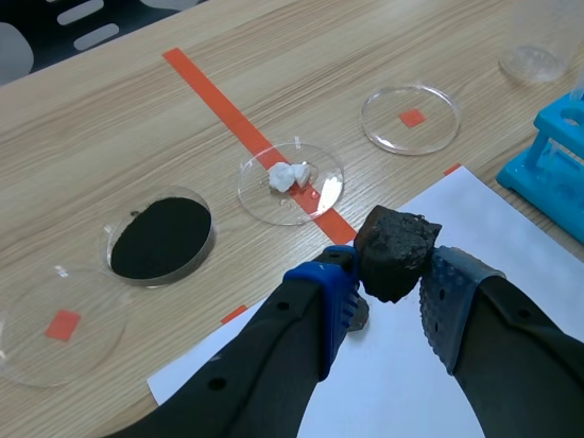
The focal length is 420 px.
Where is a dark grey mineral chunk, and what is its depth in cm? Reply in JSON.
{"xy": [395, 241], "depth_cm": 11.9}
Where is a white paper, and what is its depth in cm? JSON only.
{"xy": [390, 428], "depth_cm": 25.0}
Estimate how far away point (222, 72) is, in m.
0.43
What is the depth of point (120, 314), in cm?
29.3
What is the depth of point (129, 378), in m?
0.27
